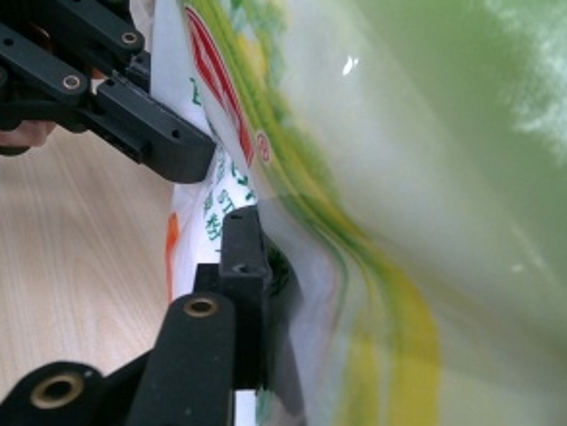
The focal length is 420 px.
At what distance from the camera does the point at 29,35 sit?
15.3 centimetres

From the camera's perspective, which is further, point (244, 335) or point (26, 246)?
point (26, 246)

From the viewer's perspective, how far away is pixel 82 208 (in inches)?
10.20

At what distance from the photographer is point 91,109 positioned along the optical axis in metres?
0.13

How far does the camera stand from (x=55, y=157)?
0.29 m

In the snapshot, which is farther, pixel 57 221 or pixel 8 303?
pixel 57 221

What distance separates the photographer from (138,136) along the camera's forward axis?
13.2 centimetres

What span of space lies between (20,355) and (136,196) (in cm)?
10.9

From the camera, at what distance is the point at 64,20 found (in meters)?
0.15

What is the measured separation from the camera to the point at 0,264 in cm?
24.5

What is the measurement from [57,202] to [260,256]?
23.7 cm

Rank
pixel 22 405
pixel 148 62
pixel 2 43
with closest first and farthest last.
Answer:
pixel 22 405
pixel 2 43
pixel 148 62

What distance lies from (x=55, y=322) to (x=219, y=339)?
0.650 ft

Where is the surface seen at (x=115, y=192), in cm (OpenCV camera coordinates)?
(-10.9, -1.3, 26.2)

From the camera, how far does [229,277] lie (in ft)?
0.24

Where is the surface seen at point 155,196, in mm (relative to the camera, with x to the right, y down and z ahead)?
(-79, -10, 254)

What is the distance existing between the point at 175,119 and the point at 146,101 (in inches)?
0.46

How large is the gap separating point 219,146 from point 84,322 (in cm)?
14.9

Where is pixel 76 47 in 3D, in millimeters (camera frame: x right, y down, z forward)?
(-80, -64, 154)

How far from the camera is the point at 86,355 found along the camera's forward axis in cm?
20.3

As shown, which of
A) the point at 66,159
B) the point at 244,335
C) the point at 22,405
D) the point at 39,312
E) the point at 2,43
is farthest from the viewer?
the point at 66,159

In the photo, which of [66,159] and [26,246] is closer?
[26,246]

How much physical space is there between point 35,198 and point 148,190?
0.09 metres
